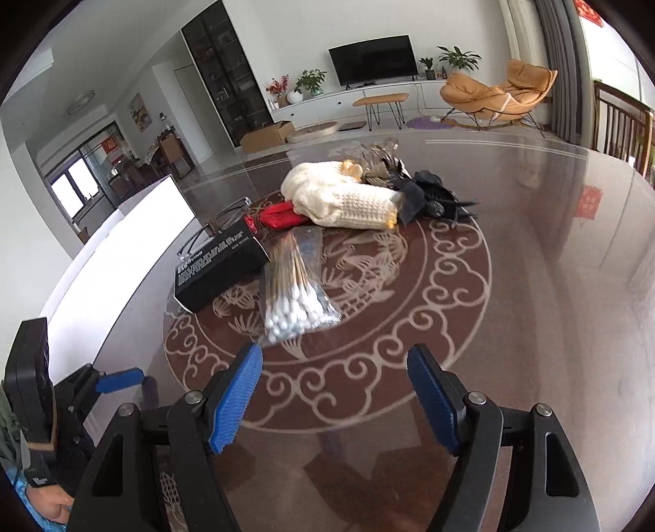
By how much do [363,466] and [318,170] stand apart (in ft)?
0.966

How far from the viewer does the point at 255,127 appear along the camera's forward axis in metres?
2.894

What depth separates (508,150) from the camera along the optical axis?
11.56 inches

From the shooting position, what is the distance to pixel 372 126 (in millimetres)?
2149

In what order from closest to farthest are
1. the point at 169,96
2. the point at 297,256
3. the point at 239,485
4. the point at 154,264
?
the point at 239,485 → the point at 297,256 → the point at 154,264 → the point at 169,96

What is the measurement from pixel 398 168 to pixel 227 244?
20.6 centimetres

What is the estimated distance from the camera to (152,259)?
35.8cm

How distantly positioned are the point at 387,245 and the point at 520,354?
0.146 m

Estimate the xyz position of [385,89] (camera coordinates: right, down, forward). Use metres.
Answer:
(0.550, -1.962, 1.990)

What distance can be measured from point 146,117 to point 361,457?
222.67 inches

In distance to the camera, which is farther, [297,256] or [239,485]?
[297,256]

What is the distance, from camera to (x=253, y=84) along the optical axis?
2.384 meters

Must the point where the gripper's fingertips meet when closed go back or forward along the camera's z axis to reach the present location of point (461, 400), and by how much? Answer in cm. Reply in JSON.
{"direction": "back", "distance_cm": 5.9}

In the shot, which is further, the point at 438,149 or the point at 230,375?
the point at 438,149

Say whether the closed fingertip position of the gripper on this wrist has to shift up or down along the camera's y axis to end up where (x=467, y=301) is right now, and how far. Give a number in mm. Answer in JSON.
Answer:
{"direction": "up", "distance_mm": 21}

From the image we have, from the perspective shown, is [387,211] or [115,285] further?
[115,285]

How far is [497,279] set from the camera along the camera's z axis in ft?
0.544

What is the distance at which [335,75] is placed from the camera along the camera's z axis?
2169 mm

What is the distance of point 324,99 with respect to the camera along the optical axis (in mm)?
2292

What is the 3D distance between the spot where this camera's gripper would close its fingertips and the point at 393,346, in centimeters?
5.0

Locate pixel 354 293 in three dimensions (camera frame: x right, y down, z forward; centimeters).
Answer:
(1.8, 1.0, 19.9)

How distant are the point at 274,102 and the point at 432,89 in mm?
1908

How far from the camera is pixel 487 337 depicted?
0.141m

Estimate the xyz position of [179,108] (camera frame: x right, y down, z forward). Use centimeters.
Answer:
(-270.9, -307.0, 309.5)

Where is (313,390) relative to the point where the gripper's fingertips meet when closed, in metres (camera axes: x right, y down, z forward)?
(-0.013, 0.035, 0.025)

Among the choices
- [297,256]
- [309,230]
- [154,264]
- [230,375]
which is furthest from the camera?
[154,264]

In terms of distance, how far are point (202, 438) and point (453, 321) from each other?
0.520 feet
